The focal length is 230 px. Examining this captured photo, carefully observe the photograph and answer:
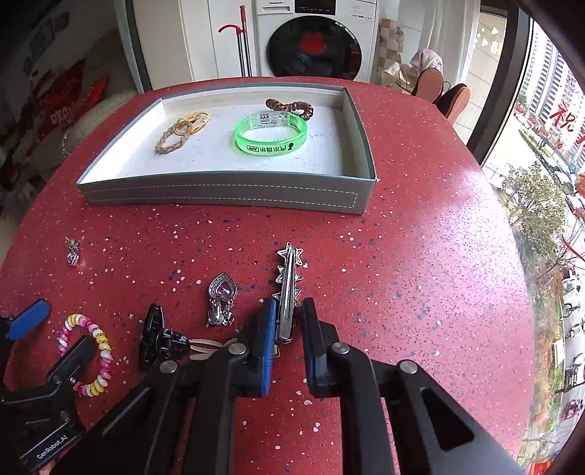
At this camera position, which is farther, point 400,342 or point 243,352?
point 400,342

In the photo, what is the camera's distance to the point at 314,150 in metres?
0.204

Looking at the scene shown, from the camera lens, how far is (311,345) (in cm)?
7.6

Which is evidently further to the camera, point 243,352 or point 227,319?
point 227,319

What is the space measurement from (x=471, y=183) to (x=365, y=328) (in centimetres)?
23.0

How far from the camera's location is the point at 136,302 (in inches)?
5.14

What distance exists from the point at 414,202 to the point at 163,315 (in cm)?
21.6

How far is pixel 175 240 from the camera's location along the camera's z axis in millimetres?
157

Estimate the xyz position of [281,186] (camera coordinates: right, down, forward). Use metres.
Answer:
(-0.003, -0.043, 0.148)

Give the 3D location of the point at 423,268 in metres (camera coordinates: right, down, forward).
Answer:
(0.100, 0.014, 0.141)

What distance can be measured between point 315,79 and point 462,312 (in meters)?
0.453

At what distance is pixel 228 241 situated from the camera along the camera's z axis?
155mm

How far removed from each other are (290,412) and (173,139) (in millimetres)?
298

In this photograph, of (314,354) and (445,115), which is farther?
(445,115)

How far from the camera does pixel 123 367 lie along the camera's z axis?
106mm

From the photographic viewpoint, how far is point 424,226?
0.528 feet

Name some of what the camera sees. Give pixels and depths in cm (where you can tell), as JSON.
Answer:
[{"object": "green bangle", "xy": [271, 137]}, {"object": "grey tray", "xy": [227, 192], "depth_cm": 15.8}, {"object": "silver star hair clip", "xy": [289, 278], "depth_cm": 13.5}]

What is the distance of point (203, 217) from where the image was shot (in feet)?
0.550
